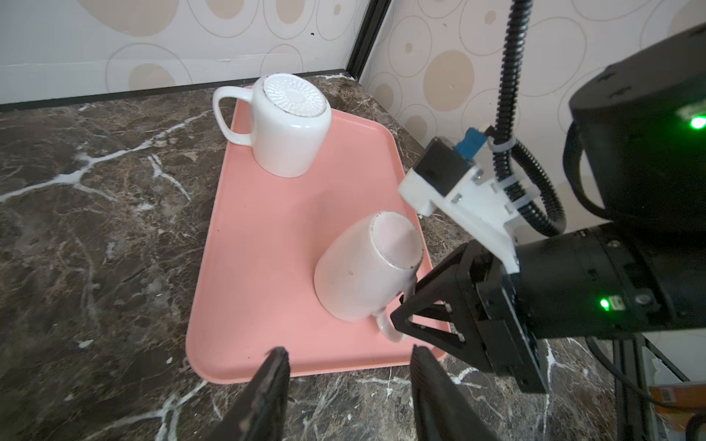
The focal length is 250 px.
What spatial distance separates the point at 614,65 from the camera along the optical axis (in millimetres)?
125

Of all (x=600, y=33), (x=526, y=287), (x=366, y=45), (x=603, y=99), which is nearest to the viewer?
(x=603, y=99)

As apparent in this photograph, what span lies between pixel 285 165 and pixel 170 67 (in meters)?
0.231

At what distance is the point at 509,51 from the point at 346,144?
30.3 cm

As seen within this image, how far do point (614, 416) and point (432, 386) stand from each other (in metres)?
0.476

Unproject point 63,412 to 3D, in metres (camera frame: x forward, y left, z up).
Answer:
(0.160, 0.187, -0.117)

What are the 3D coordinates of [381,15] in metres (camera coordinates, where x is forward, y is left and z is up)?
(0.527, -0.066, 0.410)

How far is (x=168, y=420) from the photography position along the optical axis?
0.577ft

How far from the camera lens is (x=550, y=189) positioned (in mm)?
162

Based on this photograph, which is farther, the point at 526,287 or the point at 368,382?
the point at 368,382

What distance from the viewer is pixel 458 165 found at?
156mm

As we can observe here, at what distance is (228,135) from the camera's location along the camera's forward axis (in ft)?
0.970

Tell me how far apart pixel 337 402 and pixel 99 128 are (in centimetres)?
36.3

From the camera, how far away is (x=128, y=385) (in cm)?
17.7

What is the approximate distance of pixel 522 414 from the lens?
0.285 meters

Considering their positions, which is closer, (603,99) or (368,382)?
(603,99)

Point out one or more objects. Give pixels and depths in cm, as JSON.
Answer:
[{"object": "mug", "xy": [363, 282], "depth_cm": 20.9}, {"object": "tray", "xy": [267, 236], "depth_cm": 27.5}]

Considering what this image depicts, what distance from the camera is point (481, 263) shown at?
0.549 feet
